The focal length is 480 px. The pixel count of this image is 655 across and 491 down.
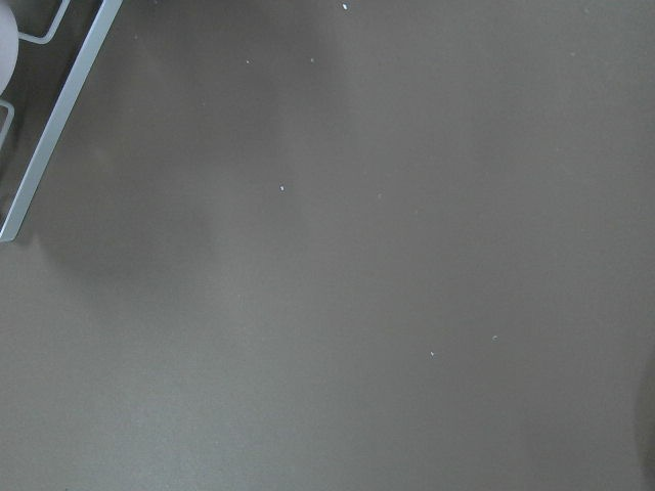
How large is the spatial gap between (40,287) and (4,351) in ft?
0.188

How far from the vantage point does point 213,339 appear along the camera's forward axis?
31.9 centimetres

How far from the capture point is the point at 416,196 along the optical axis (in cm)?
29.1

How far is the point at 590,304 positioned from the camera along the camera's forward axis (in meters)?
0.287

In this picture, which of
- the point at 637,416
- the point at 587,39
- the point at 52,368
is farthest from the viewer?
the point at 52,368

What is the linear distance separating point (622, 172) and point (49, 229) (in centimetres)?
36.4

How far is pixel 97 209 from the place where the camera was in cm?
31.7

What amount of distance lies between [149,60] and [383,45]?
0.146 m

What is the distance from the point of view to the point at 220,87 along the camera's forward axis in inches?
11.68

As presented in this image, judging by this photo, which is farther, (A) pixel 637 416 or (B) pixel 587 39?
(A) pixel 637 416

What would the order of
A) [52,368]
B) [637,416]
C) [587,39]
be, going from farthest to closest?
1. [52,368]
2. [637,416]
3. [587,39]

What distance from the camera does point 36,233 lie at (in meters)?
0.324

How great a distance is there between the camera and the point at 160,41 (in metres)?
0.297

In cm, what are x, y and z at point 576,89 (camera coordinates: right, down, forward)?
(14.3, -9.1, 27.3)

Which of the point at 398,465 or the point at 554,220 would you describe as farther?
the point at 398,465

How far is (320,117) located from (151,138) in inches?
4.33

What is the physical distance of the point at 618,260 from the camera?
28.2 cm

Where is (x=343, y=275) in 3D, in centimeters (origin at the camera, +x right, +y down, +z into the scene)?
(1.0, 1.7, 30.3)

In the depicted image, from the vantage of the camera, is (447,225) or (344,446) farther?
(344,446)

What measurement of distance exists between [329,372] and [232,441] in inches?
3.33

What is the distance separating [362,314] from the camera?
12.00 inches

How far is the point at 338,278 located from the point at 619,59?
0.675 feet

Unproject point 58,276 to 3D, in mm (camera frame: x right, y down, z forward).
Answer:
(-185, 20, 326)
